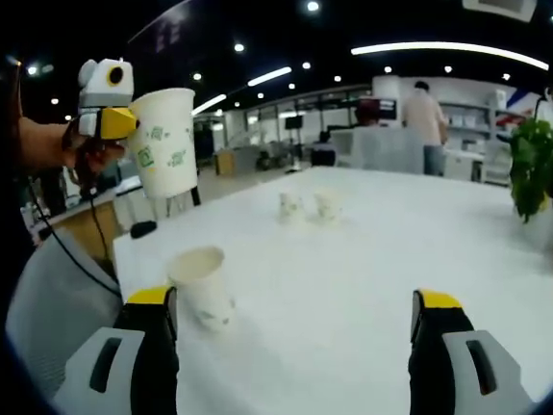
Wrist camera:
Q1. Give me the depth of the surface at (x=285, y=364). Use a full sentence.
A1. In this image, the depth of the surface at (x=285, y=364) is roughly 0.168 metres.

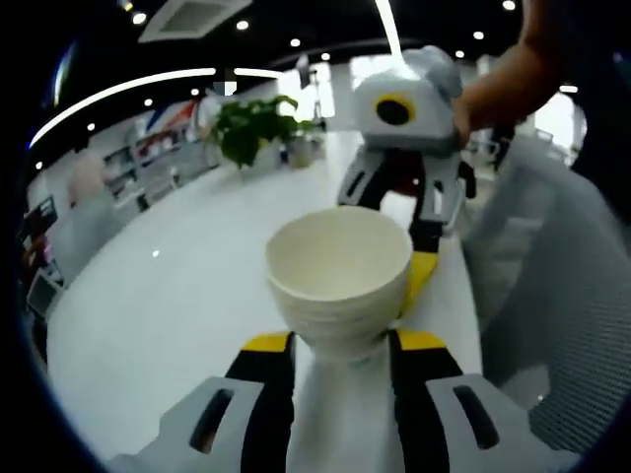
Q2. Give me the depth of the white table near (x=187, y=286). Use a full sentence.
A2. In this image, the depth of the white table near (x=187, y=286) is roughly 0.246 metres.

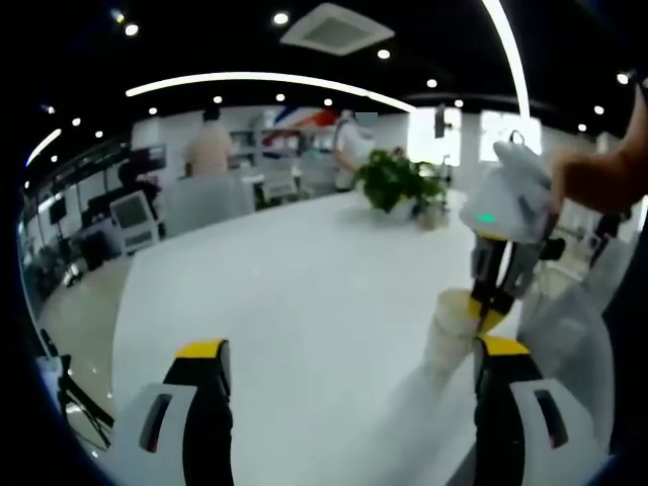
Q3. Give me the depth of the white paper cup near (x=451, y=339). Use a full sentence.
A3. In this image, the depth of the white paper cup near (x=451, y=339) is roughly 0.214 metres.

